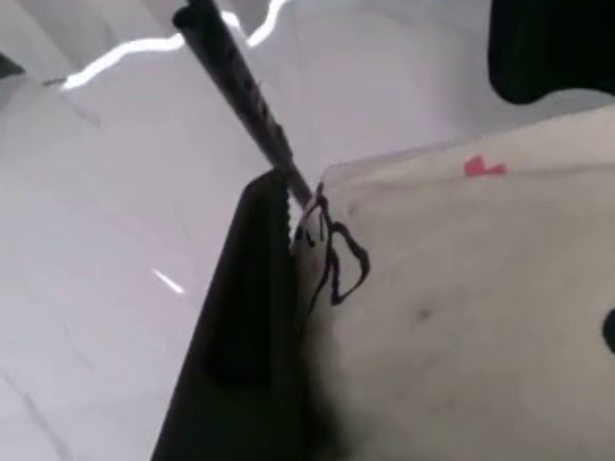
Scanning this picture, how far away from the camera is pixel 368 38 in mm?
1400

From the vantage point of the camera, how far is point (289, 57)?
4.703 ft

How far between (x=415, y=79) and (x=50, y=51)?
0.860 meters

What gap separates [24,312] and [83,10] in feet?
2.321

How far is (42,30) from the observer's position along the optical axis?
1.409 meters

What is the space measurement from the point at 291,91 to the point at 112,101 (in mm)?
451

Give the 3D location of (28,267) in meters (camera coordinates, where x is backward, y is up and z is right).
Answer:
(-1.382, -0.085, -0.626)

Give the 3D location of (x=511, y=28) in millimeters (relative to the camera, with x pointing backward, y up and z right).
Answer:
(-729, 229, 229)

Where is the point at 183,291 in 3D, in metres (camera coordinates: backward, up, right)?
(-1.262, -0.122, -0.248)

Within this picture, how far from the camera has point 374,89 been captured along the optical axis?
134.3cm

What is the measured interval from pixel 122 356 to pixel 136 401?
0.097 meters

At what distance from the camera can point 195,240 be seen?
4.274 feet

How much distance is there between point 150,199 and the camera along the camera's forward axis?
137.1cm

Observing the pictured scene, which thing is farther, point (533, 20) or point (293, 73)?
point (293, 73)

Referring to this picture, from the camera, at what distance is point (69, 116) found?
4.995 ft

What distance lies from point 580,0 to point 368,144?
0.666 meters

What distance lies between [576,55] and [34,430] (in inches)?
44.78

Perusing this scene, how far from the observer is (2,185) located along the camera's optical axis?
149.6cm

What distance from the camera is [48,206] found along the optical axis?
4.707 ft
